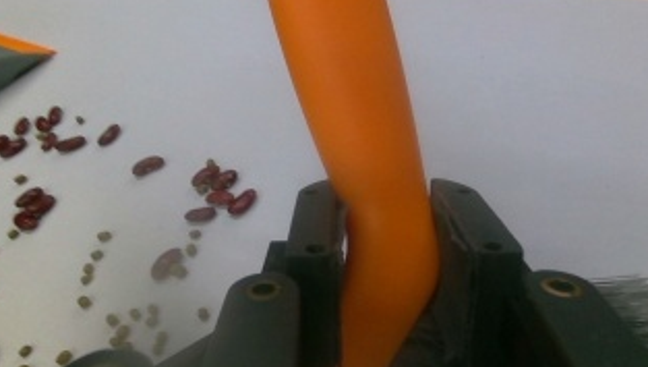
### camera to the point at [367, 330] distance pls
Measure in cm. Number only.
8.5

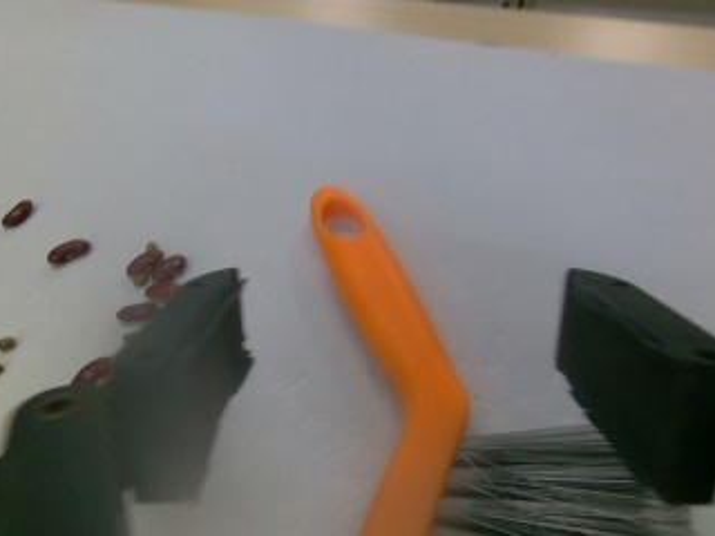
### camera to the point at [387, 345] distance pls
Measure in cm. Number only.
15.9

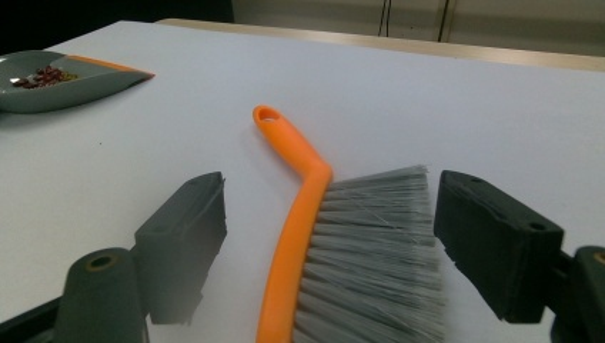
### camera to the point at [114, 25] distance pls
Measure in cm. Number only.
57.4

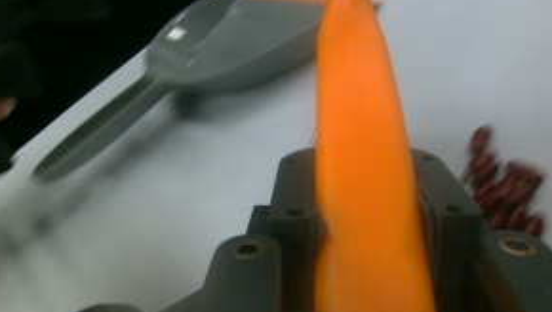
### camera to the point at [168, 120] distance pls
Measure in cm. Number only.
33.4

